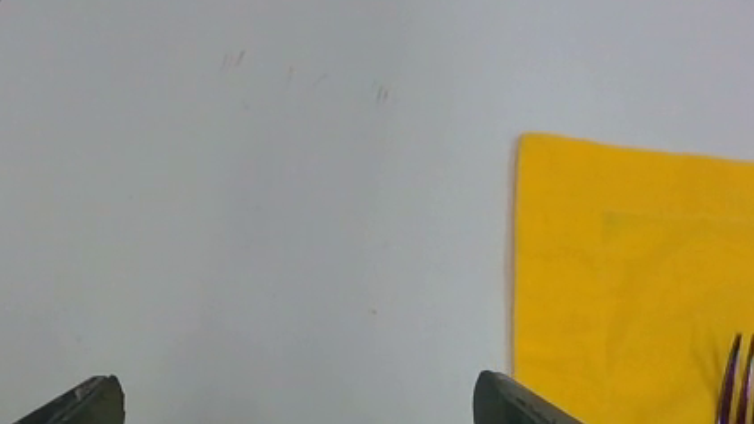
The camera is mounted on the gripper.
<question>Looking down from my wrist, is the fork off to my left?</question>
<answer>nope</answer>
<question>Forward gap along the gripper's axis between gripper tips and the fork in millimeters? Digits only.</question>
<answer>72</answer>
